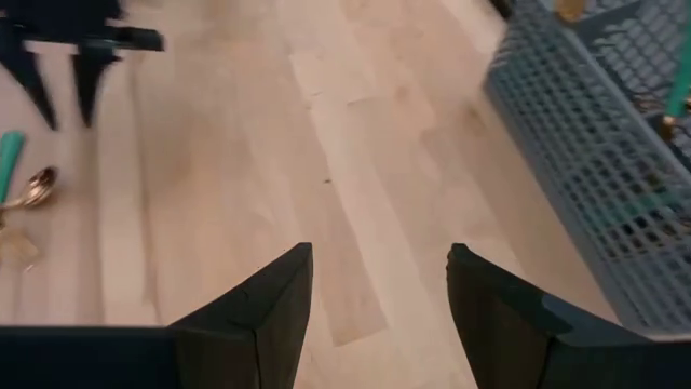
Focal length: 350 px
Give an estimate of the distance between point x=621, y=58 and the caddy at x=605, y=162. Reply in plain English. Measured point to point, point x=621, y=58 and the caddy at x=605, y=162 are 12.5 centimeters apart.
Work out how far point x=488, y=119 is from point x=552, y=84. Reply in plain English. Measured in 3D, the distance from point x=488, y=119 to point x=552, y=84 is 9.7 centimeters.
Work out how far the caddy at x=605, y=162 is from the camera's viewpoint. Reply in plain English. The estimated depth of the caddy at x=605, y=162 from the camera is 27.7 centimeters.
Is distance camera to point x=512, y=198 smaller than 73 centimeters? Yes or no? yes
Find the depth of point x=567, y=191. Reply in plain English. Point x=567, y=191 appears at a camera distance of 32.9 centimeters.
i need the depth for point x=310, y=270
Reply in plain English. Judging by eye, point x=310, y=270 is 9.5 centimeters from the camera.
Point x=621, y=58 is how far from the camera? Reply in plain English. Point x=621, y=58 lies at roughly 32.5 centimeters from the camera.
